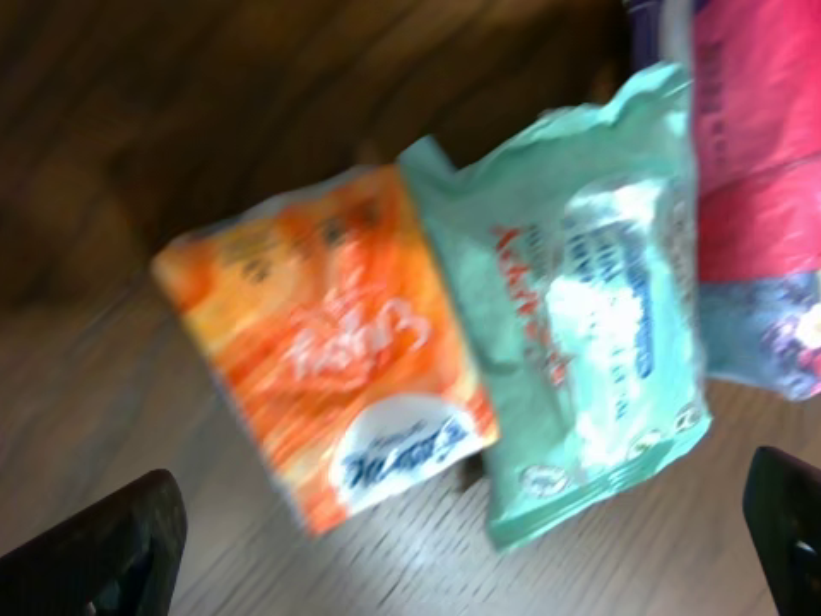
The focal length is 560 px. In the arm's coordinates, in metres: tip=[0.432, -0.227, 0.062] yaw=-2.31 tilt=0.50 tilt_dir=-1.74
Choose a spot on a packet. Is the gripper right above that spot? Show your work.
Packet: pixel (305, 288)
Where the gripper would land: (382, 431)
Error right in the picture ≈ -0.016 m
Error up in the picture ≈ 0.034 m
Picture right, in the arm's axes = (cos(yaw), sin(yaw)) = (cos(-2.31), sin(-2.31)) = (-0.674, -0.739)
Picture up, in the arm's axes = (-sin(yaw), cos(yaw)) = (0.739, -0.674)
Move = error right * picture right + error up * picture up = -0.016 * (-0.674, -0.739) + 0.034 * (0.739, -0.674) = (0.036, -0.011) m
New position = tip + move = (0.432, -0.227) + (0.036, -0.011) = (0.468, -0.238) m
Length of the move = sqrt(0.036^2 + (-0.011)^2) = 0.038 m
Lined up (within 0.02 m)? 0.038 >= 0.02, so no
